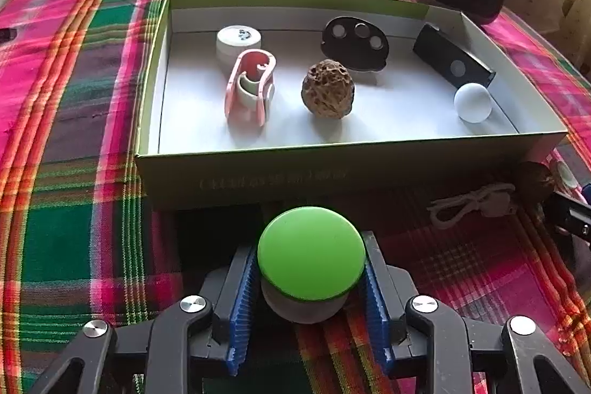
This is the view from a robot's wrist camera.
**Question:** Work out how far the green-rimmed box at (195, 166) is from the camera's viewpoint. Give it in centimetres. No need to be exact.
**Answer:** approximately 11 centimetres

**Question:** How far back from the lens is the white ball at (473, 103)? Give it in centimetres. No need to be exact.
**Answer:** approximately 19 centimetres

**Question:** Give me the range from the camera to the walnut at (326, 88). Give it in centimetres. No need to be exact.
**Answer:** approximately 16 centimetres

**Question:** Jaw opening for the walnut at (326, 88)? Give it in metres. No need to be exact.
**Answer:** approximately 0.03 metres

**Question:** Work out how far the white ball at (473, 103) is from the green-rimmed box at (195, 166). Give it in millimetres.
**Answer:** approximately 172 millimetres

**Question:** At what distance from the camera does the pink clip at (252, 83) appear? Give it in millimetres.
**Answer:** approximately 170 millimetres

